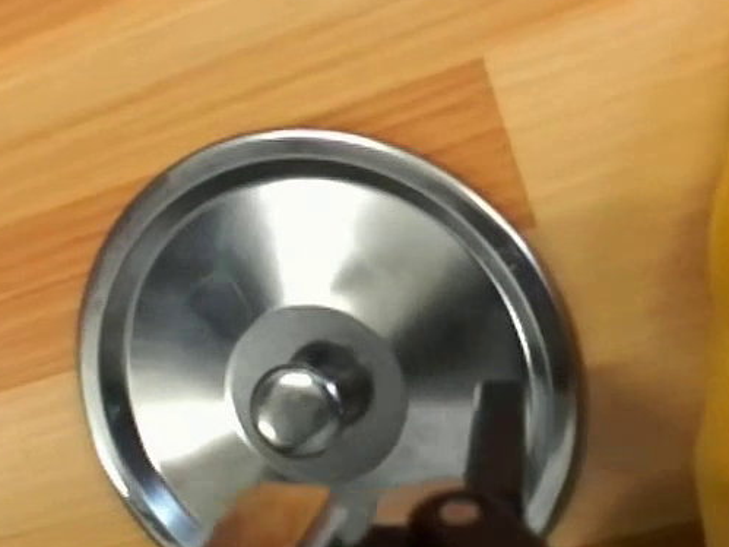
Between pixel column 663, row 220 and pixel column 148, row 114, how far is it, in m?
0.095
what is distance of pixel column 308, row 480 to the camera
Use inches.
8.2
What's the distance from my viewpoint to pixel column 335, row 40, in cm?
19.1
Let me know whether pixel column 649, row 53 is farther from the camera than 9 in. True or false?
false
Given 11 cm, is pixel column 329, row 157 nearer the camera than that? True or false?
false
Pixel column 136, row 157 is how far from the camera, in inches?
8.2
